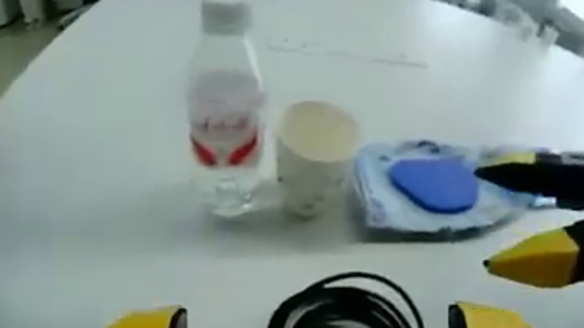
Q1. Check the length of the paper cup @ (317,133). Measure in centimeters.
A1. around 9.2 centimeters

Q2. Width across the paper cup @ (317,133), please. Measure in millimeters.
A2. around 54 millimeters

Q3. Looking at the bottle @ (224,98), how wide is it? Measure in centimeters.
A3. around 4.8 centimeters

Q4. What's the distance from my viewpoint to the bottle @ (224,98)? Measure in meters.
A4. around 0.190 meters

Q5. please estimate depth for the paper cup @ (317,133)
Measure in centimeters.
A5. around 24.7 centimeters

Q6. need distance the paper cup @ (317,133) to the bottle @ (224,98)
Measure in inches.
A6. around 3.2 inches

